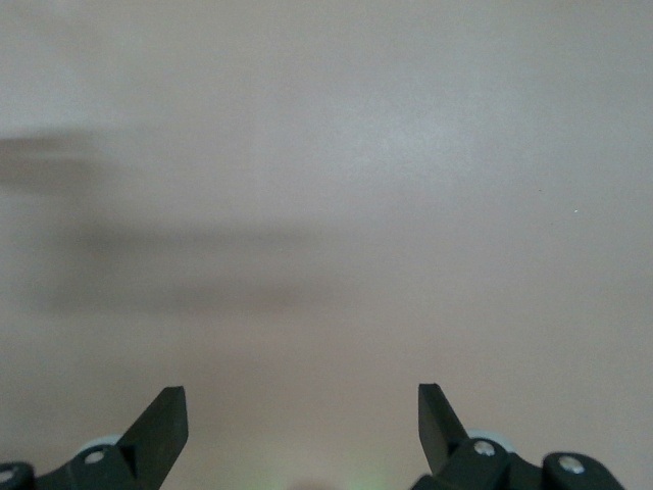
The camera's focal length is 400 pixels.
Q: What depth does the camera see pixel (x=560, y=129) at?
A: 59.0 cm
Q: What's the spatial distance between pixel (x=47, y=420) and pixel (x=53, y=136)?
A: 49.3 cm
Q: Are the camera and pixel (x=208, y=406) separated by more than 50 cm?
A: yes
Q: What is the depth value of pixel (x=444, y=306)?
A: 64.0 cm
